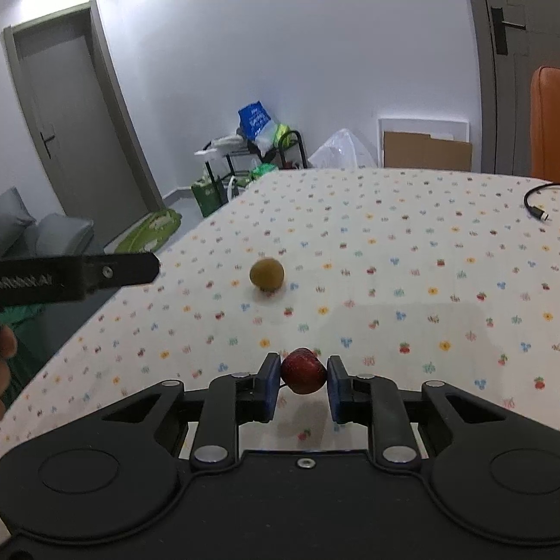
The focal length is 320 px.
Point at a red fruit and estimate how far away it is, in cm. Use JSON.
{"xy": [302, 372], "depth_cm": 12.5}
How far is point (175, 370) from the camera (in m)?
0.216
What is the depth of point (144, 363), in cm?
22.6
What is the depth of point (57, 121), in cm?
162.5
